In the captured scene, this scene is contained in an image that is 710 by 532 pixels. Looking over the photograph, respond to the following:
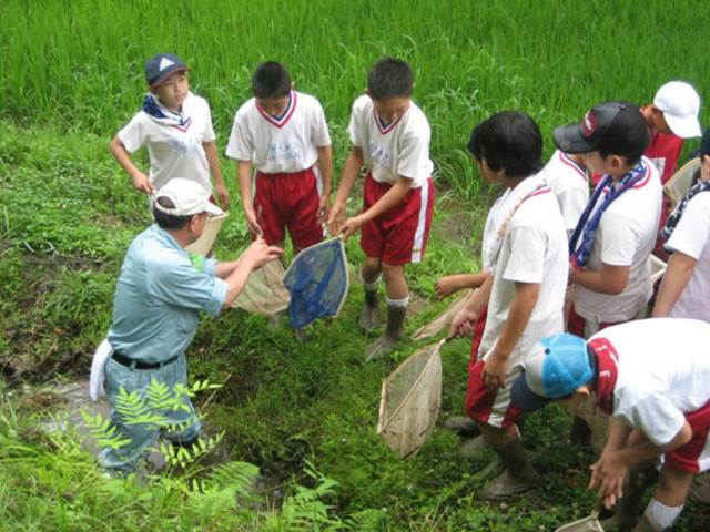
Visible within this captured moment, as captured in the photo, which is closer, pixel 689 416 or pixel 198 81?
pixel 689 416

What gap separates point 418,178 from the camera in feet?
13.3

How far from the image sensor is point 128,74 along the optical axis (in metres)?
6.65

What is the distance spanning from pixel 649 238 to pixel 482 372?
84cm

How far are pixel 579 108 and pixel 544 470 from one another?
3.40 metres

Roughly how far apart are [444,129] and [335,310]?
2.41m

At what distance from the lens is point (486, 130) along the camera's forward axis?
2902mm

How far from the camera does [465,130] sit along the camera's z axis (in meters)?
6.15

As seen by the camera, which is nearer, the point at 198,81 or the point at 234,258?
the point at 234,258

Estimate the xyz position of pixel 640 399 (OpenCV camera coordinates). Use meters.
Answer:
(0.89, 0.42, 2.56)

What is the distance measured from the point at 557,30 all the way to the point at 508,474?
4888 millimetres

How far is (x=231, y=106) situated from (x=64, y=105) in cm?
141

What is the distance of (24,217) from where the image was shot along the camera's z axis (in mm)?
5051

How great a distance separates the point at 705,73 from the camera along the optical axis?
21.1ft

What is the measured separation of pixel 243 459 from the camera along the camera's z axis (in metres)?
3.89

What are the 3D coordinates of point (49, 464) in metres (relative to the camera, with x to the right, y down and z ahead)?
(-1.06, 0.69, 2.85)

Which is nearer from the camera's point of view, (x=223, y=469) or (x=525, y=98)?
(x=223, y=469)

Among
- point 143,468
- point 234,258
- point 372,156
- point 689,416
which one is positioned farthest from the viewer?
point 234,258

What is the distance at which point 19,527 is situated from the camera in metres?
2.43

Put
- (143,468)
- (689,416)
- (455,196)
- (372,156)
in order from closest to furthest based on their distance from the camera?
(689,416) < (143,468) < (372,156) < (455,196)

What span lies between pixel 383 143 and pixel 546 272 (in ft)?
4.53

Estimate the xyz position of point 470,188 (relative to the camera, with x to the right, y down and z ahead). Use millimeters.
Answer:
(843, -560, 5969)

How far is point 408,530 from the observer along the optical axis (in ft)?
11.1
